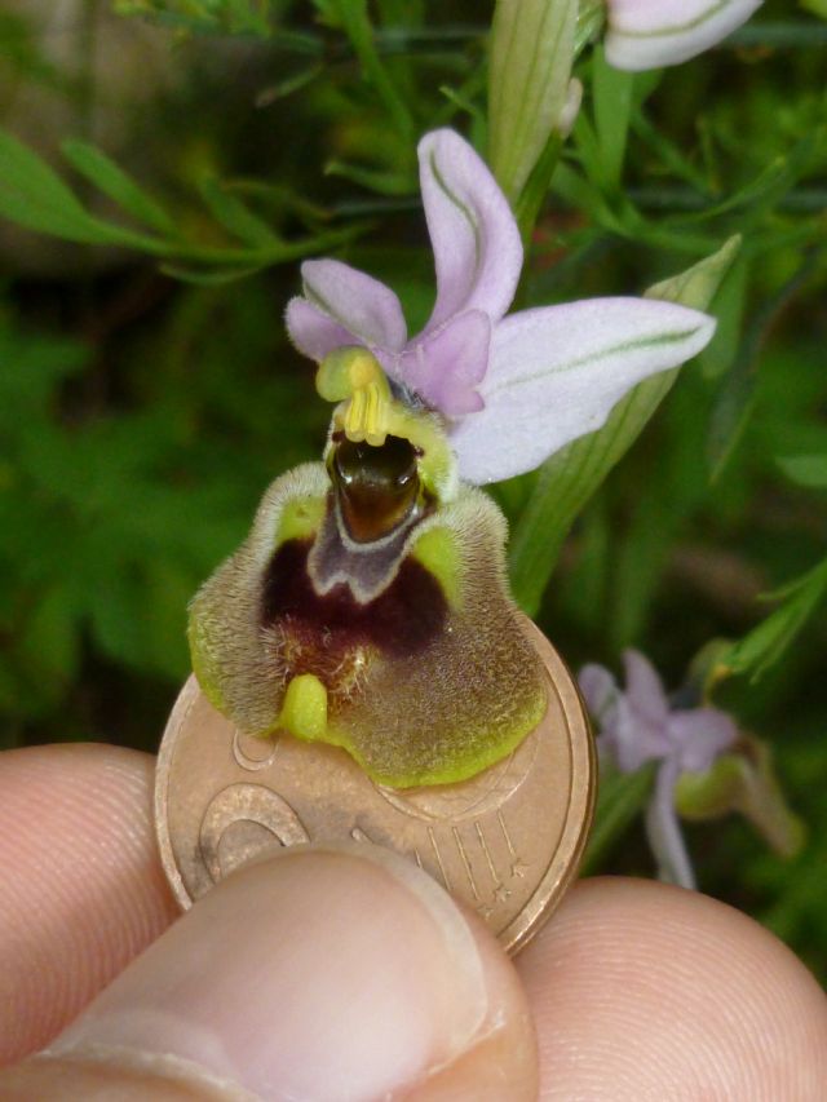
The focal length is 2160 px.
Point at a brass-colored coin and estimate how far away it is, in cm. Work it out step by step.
Position in the image: (427, 826)
Edge pixels: (155, 795), (589, 818)
Span in pixels = √((589 - 155)² + (818 - 795)²) = 435 px
Physical span ≈ 1.9 cm
Distance from the camera = focal length · physical span / span in pixels = 2160 · 1.9 / 435 = 9.4 cm
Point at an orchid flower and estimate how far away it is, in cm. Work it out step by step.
Position in the image: (402, 503)
Edge pixels: (324, 740), (516, 224)
Span in pixels = √((516 - 324)² + (740 - 224)²) = 551 px
Physical span ≈ 2.3 cm
Distance from the camera = focal length · physical span / span in pixels = 2160 · 2.3 / 551 = 9.0 cm
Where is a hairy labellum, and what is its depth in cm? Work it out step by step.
Position in the image: (372, 613)
Edge pixels: (299, 469), (458, 779)
Span in pixels = √((458 - 299)² + (779 - 469)²) = 348 px
Physical span ≈ 1.5 cm
Distance from the camera = focal length · physical span / span in pixels = 2160 · 1.5 / 348 = 9.3 cm
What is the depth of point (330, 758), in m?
0.09
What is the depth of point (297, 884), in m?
0.08
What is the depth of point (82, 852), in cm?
10.8
